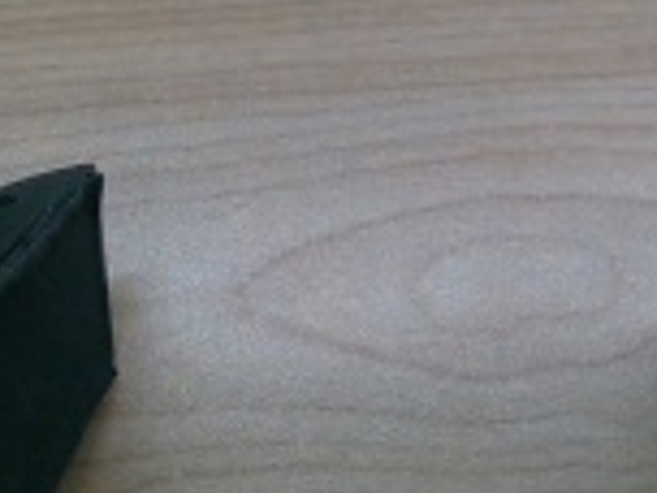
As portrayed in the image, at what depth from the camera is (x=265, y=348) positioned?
0.11m

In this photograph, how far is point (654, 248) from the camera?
11.3 cm

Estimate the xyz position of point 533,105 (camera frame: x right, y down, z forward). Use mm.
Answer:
(27, -18, 120)

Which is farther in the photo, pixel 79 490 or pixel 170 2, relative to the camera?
pixel 170 2

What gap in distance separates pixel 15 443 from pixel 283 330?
0.125ft

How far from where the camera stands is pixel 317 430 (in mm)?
104

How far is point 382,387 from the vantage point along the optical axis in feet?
0.35

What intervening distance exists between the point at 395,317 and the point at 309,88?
32 millimetres

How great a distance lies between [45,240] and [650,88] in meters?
0.08

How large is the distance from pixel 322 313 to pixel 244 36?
39mm

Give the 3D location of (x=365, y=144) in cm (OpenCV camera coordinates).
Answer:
(0.5, -1.3, 11.8)

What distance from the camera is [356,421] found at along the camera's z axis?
10.5cm

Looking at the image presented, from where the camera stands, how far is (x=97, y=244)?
9.0cm

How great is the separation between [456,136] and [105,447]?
5.5 cm

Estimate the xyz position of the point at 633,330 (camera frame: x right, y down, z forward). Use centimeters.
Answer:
(3.6, 1.0, 10.9)

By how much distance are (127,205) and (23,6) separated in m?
0.03

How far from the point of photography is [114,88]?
11.9 cm

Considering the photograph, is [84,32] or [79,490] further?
[84,32]

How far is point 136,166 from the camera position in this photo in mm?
115

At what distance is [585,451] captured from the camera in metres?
0.10
